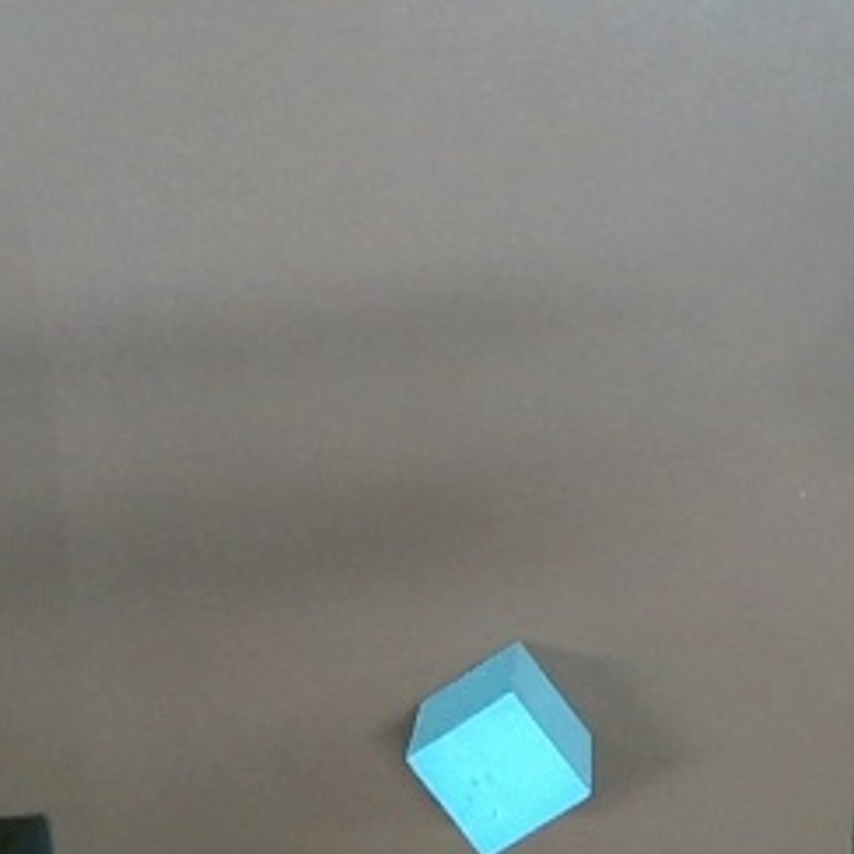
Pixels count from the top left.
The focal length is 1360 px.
Edge to edge, how wide is the cyan cube seen at 505,750?
A. 0.28 metres B. 0.14 metres C. 0.07 metres D. 0.04 metres
C. 0.07 metres
